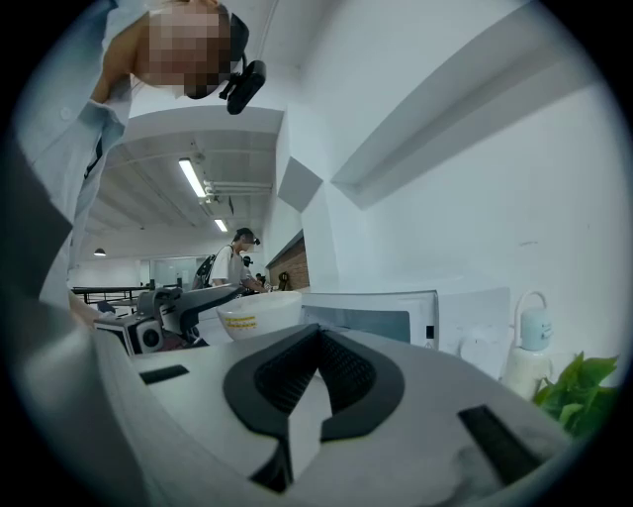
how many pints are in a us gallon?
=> 8 pints
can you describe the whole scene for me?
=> it's a bright indoor space with white walls and ceiling lights, seen through a round wide-angle lens with a gripper in front. a pale bowl sits ahead next to a white boxy thing with a dark panel, and there are green leaves off to the right. someone with a blurred face leans in at the upper left, and another person stands further back.
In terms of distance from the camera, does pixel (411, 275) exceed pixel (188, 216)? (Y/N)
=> N
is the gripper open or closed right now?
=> closed, the tips are together
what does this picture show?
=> a fisheye view past a black-fingered gripper toward a pale bowl in a bright white room, with people around.
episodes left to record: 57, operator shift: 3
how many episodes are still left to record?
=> there are 57 episodes left to record.
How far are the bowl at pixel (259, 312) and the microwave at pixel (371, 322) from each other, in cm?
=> 51 cm
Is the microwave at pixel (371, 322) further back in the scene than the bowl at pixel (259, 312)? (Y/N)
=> Y
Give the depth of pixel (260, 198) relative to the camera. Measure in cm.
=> 353 cm
